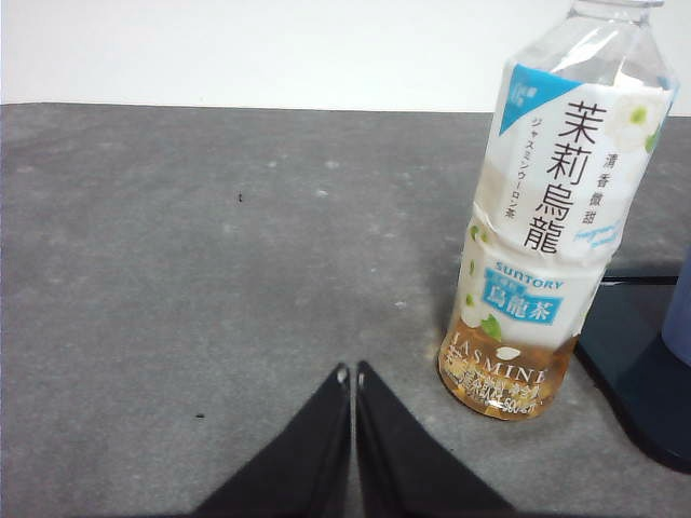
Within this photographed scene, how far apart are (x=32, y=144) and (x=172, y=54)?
20.7cm

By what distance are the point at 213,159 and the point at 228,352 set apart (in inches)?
11.56

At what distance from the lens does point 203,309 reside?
318mm

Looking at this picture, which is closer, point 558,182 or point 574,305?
point 558,182

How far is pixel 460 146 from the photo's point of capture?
1.971 ft

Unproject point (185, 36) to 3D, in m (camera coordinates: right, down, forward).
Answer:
(-0.212, -0.282, 0.621)

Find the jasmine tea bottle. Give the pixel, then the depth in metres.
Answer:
(545,216), 0.195 metres

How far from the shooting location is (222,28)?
62.1 cm

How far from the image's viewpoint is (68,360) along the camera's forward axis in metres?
0.274

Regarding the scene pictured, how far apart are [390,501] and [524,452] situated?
19.5cm

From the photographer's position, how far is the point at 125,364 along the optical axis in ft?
0.903

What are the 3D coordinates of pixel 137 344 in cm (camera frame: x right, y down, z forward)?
(-12.6, 5.0, 28.8)

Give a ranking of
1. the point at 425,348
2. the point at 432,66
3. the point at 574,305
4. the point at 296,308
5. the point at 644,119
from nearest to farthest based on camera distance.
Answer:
1. the point at 644,119
2. the point at 574,305
3. the point at 425,348
4. the point at 296,308
5. the point at 432,66

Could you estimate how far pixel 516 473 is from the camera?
0.233 metres

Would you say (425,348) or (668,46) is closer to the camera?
(425,348)

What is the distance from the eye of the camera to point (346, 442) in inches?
4.05

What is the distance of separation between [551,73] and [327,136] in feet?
1.469

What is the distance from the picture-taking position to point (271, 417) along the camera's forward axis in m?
0.252
